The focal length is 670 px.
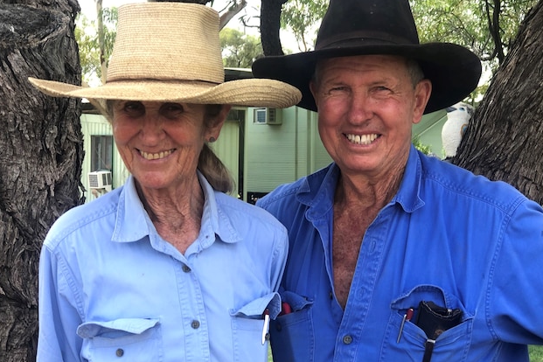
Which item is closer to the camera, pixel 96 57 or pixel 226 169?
pixel 226 169

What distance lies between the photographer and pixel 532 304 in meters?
2.01

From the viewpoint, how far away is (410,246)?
2.21m

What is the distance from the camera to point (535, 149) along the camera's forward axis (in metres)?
3.32

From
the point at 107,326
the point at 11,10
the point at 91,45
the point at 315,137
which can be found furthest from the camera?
the point at 91,45

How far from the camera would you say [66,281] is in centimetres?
200

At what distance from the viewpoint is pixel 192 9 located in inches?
92.0

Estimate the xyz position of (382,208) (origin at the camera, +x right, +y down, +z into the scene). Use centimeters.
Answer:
(39, 10, 237)

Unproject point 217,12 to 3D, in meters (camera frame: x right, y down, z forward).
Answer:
(-0.20, -0.62, 2.51)

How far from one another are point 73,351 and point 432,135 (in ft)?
72.9

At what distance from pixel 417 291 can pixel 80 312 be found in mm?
1044

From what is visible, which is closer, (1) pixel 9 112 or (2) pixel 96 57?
(1) pixel 9 112

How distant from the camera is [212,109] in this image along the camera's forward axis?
2.36 meters

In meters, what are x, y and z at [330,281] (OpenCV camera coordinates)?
(0.20, 0.34, 2.30)

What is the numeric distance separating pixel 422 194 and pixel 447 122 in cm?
161

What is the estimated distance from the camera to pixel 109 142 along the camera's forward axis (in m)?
16.1

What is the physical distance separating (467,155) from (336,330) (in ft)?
5.16

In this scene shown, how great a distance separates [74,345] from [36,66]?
982 mm

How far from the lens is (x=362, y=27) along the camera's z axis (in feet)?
8.08

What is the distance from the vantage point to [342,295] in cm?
231

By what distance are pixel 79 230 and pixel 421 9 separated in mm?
12251

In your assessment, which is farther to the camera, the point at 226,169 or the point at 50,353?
the point at 226,169

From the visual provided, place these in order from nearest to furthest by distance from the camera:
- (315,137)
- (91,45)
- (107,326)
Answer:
(107,326)
(315,137)
(91,45)
